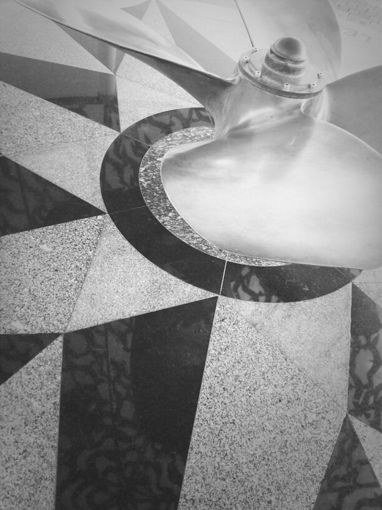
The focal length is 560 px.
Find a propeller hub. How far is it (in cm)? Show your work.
Position in the image: (283, 69)
Endpoints: (241, 58), (324, 80)
Span in pixels = sqrt((324 - 241)**2 + (80 - 58)**2) = 86 px
Actual span ~ 42.0 cm
Depth = focal length * actual span / span in pixels = 560 * 42.0 / 86 = 273.5 cm
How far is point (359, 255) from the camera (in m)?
2.361
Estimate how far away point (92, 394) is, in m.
2.493
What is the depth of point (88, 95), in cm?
396.3
